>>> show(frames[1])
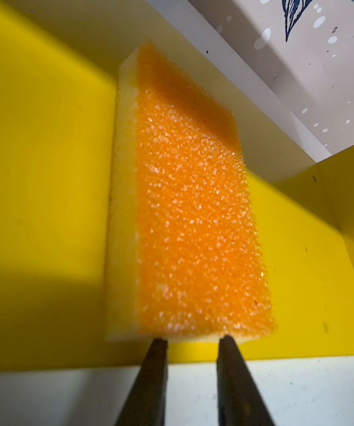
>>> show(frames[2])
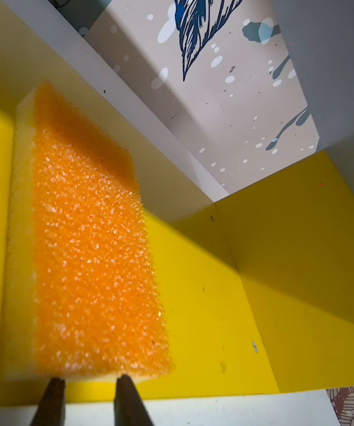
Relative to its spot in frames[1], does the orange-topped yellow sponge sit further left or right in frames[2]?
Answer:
Left
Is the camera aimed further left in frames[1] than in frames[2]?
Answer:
Yes
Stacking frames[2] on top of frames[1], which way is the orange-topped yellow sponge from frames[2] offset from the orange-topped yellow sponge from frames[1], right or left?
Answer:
Left
